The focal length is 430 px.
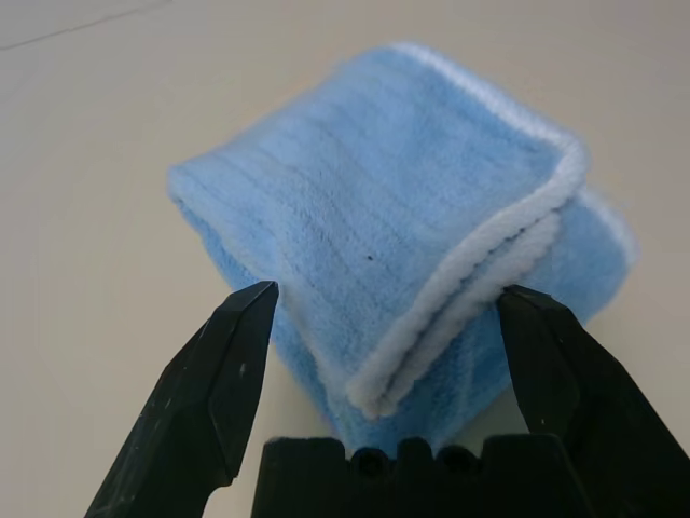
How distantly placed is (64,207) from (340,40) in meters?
0.21

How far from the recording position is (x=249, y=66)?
290 mm

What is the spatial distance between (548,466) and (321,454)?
0.04 meters

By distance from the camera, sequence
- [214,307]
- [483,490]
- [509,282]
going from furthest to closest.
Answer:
[214,307]
[509,282]
[483,490]

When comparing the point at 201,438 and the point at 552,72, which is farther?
the point at 552,72

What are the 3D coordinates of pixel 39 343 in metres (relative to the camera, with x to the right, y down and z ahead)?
(-0.136, 0.038, 0.191)

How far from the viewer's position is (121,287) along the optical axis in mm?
203

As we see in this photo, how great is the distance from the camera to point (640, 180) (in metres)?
0.21

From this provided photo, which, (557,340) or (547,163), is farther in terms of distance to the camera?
(547,163)

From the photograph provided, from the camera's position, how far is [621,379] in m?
0.08

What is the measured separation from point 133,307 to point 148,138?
11.7 centimetres

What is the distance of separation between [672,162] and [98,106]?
1.124 feet

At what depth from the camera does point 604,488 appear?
75 millimetres

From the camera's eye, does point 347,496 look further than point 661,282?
No

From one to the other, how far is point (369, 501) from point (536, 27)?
0.32 metres

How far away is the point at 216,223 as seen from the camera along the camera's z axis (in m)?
0.17

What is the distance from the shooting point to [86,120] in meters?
0.28

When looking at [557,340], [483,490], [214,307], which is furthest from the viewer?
[214,307]

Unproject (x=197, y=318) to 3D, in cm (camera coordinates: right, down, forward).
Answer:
(-6.3, 2.6, 18.9)

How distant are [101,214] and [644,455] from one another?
9.73 inches

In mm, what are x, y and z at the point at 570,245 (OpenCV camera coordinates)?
(89, -6, 163)

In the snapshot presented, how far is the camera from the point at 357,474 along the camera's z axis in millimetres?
65

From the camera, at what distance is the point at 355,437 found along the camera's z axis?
5.49 inches
